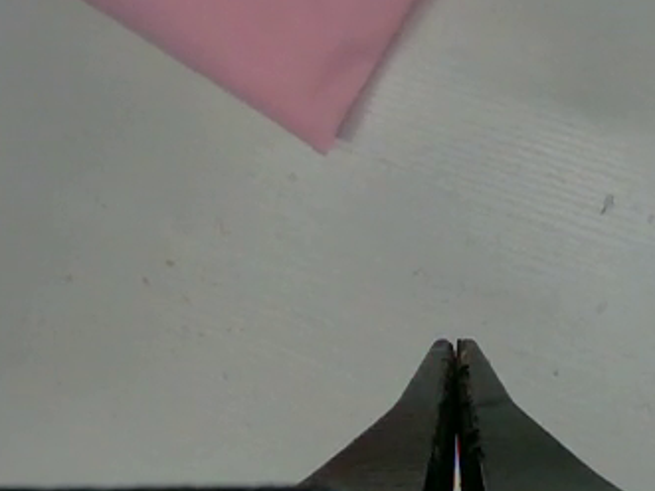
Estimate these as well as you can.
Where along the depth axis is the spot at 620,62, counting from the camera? 22.5 cm.
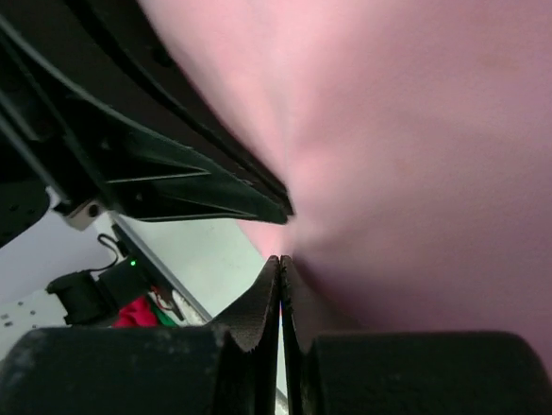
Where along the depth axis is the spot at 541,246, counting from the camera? 8.9 cm.
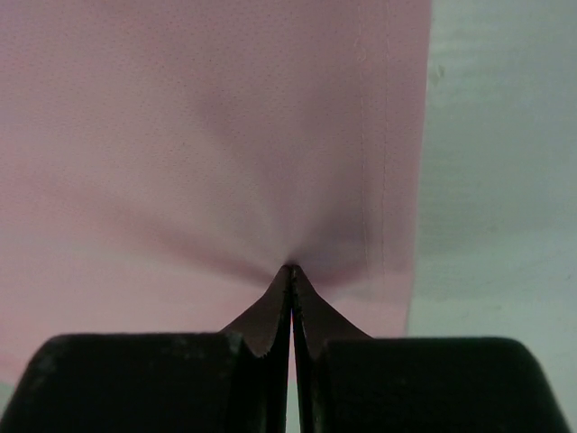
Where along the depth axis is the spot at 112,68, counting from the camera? 9.2 cm.
